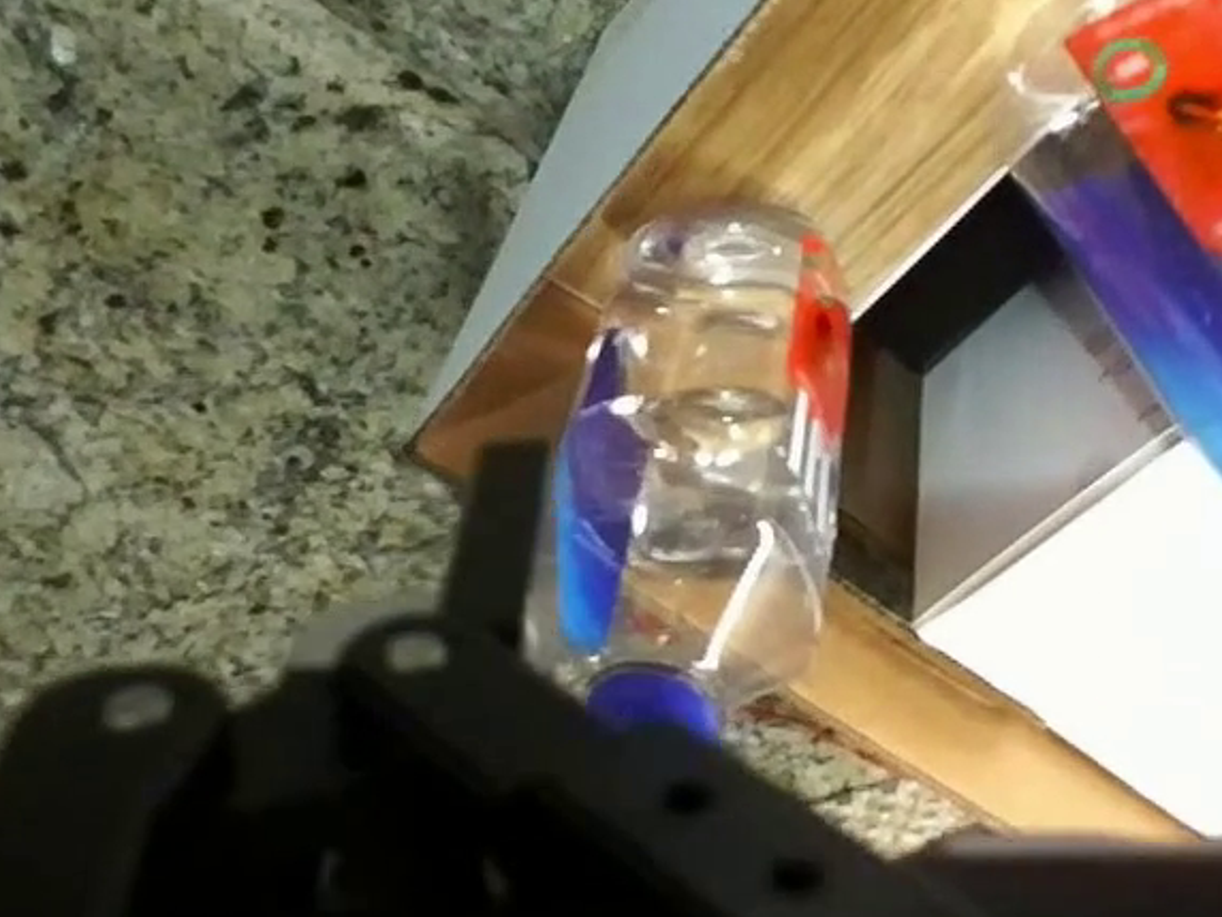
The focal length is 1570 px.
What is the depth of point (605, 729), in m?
0.099
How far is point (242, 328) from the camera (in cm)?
55.6
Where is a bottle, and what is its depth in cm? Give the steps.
Location: (682, 567)
Edges: (557, 445), (834, 487)
Apparent span = sqrt((834 - 557)^2 + (487 - 445)^2) = 280 px
Actual span: about 6.6 cm
Depth = focal length * actual span / apparent span = 1570 * 6.6 / 280 = 37.0 cm
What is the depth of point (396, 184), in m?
0.516
